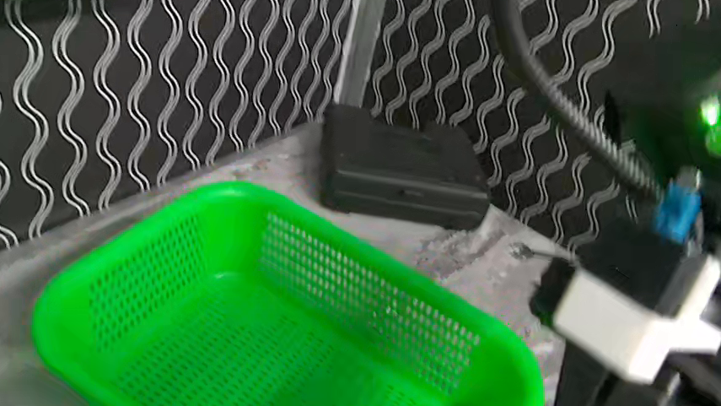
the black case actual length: 23.1 centimeters.
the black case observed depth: 76.8 centimeters.
